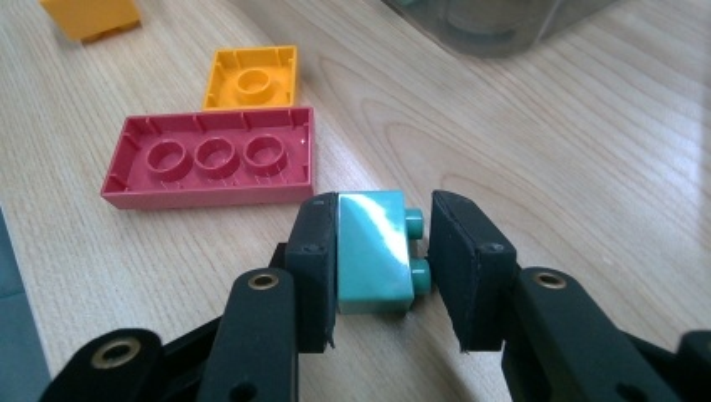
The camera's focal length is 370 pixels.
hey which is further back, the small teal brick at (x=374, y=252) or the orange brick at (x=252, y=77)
It would be the orange brick.
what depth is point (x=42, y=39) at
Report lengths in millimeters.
Close to 167 millimeters.
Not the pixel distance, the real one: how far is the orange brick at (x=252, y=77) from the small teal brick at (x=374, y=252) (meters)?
Close to 0.089 meters.
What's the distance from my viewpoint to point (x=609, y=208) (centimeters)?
11.8 centimeters.
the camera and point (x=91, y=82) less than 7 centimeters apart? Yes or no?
No.
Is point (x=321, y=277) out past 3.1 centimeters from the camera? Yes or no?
Yes.
